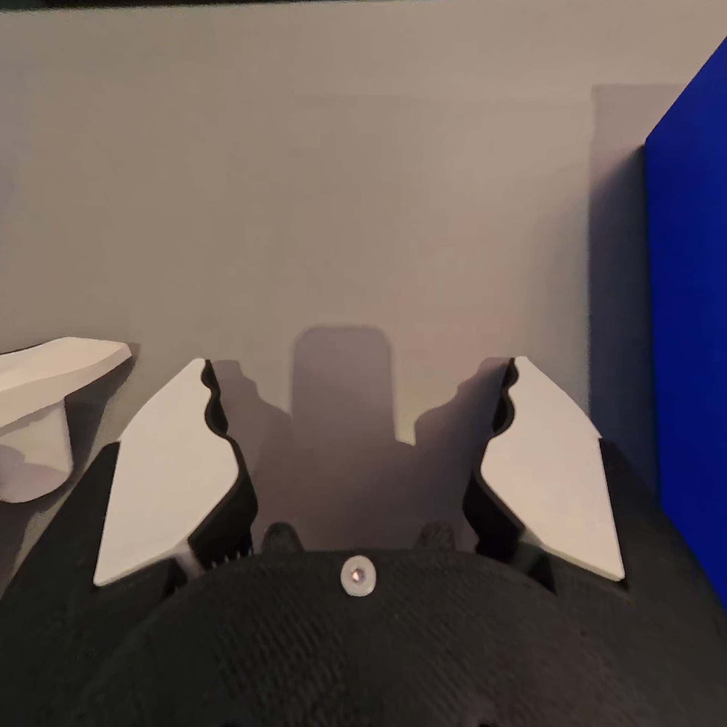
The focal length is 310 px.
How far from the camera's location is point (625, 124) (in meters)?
0.159

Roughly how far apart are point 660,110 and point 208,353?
0.868ft

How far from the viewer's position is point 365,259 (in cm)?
15.5

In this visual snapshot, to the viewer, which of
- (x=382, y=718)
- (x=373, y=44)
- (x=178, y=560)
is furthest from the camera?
(x=373, y=44)

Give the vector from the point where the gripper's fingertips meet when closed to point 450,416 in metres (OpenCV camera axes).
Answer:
(0.041, 0.031, -0.006)

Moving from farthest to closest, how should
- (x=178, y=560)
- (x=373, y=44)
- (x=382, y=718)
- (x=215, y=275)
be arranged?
(x=373, y=44), (x=215, y=275), (x=178, y=560), (x=382, y=718)

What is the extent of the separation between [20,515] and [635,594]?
0.746 ft

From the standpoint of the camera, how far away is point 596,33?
0.171 metres

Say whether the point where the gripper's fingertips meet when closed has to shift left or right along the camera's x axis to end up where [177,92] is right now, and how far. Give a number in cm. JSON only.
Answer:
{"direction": "left", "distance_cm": 11.0}

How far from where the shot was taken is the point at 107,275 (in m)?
0.163

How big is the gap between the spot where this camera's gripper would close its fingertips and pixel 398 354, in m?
0.018

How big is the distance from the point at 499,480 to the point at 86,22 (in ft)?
1.144

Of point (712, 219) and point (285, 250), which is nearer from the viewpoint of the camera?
point (712, 219)

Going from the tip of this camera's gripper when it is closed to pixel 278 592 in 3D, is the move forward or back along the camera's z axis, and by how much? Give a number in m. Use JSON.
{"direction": "back", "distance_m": 0.097}

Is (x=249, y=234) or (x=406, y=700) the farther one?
(x=249, y=234)

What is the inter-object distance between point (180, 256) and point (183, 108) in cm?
9.5

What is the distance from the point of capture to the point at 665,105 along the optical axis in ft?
0.524

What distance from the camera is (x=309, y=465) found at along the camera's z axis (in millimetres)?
139

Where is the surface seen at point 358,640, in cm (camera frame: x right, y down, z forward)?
(-0.1, 3.9, 4.3)

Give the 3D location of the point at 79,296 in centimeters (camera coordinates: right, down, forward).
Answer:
(-15.0, -3.5, 16.2)

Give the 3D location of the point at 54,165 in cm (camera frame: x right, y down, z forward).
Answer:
(-18.0, -11.6, 17.8)

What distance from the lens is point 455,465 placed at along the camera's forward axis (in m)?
0.135

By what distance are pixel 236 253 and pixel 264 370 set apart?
0.216 feet

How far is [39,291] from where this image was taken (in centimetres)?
16.3

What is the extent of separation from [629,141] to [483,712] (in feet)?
0.763

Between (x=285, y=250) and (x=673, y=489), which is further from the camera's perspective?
(x=285, y=250)

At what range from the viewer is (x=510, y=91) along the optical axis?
16.8 centimetres
